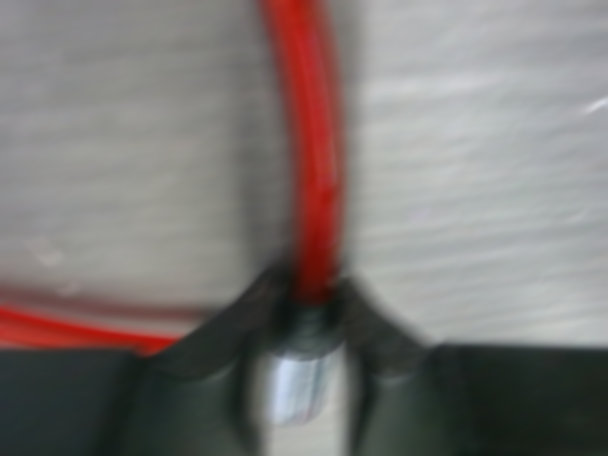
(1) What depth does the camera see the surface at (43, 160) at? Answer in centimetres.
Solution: 11.5
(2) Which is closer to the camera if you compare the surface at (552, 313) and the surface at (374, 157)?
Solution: surface at (374, 157)
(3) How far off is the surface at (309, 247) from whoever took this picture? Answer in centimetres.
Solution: 12.4
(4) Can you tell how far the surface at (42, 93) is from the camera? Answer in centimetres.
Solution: 10.5
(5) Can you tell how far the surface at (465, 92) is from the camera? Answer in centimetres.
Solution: 11.5
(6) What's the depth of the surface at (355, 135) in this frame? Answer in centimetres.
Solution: 12.0
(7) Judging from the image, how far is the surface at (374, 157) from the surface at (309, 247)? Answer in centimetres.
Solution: 3.4
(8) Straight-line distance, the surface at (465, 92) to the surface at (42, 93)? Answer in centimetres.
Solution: 11.3
